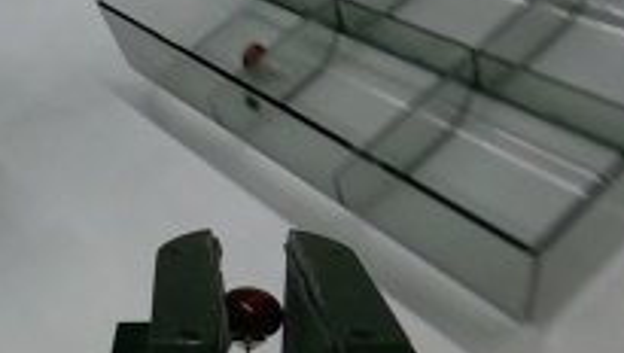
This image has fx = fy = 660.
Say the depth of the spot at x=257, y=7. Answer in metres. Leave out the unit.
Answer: 0.287
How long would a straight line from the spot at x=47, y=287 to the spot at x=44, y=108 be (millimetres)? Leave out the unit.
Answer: 102
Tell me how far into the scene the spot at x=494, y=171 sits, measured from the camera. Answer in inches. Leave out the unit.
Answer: 8.4
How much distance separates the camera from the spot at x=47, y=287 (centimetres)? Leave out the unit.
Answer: 21.9
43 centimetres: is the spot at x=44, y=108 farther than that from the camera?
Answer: no
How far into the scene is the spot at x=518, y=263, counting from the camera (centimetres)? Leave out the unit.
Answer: 14.9
